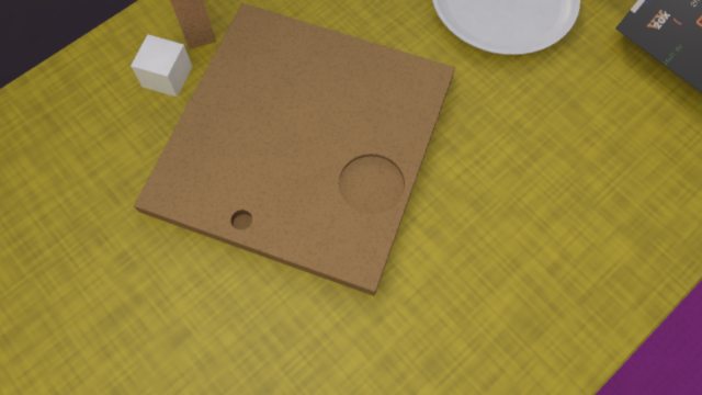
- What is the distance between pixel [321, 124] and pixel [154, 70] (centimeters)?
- 15 cm
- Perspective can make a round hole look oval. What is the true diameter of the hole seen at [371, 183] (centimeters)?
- 5 cm
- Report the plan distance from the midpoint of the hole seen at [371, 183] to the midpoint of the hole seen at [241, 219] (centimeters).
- 11 cm
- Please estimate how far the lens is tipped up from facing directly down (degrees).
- 23°
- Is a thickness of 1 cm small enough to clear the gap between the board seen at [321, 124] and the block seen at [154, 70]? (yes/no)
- Yes
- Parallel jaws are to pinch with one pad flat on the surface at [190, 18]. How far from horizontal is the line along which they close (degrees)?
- 0°
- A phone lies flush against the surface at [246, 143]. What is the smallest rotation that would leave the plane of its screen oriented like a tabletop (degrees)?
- 0°
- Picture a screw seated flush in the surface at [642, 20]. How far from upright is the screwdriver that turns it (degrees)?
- 51°
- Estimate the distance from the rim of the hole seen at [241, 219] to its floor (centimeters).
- 1 cm
